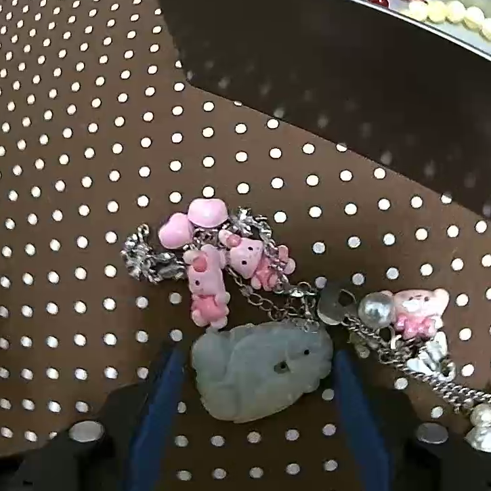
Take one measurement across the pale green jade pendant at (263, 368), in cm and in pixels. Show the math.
True size ≈ 2.7 cm
Edges: (256, 324), (272, 415)
Size in pixels = √((272 − 256)² + (415 − 324)²) = 92 px
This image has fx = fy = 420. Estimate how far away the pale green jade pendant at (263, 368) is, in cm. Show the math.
Distance from the camera = focal length × true size / size in pixels = 420 × 2.7 / 92 = 12.3 cm
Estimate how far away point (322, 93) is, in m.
0.12
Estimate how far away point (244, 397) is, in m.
0.11
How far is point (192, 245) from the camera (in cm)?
12.9
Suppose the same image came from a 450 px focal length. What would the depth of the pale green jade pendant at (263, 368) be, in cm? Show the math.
Distance from the camera = focal length × true size / size in pixels = 450 × 2.7 / 92 = 13.2 cm
